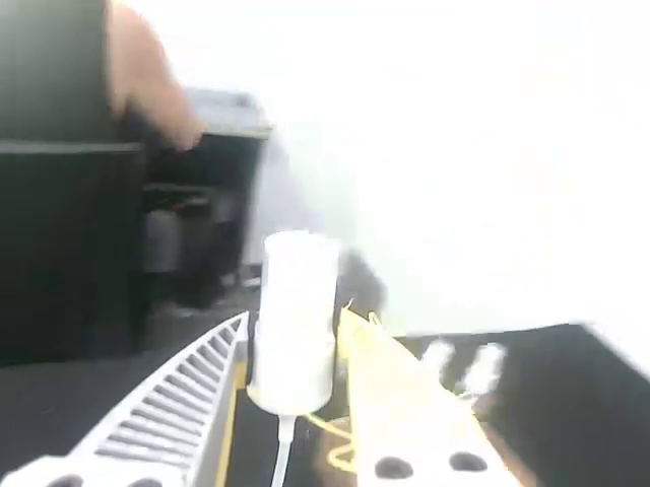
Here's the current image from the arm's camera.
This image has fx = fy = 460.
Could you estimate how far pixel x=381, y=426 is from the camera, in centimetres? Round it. Along the camera's viewing axis, pixel x=381, y=426 is 8 centimetres out.
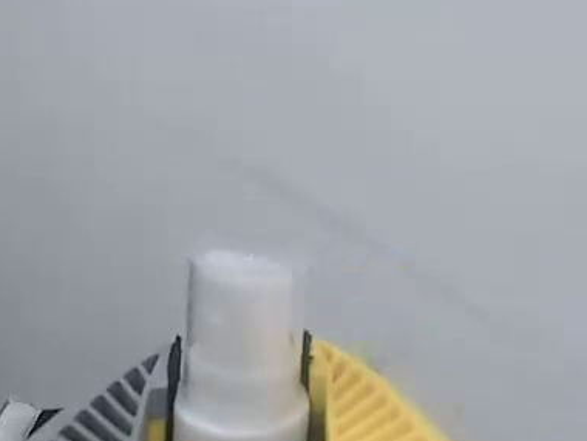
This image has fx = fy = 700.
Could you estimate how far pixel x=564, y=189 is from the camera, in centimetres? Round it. Along the camera's viewing axis, pixel x=564, y=189 is 71 centimetres out.
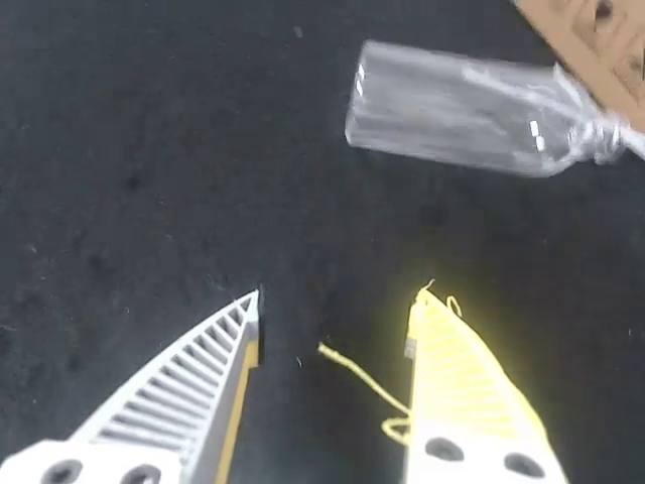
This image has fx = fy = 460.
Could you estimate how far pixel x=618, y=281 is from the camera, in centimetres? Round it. Along the camera's viewing axis, pixel x=618, y=281 is 18 centimetres out.
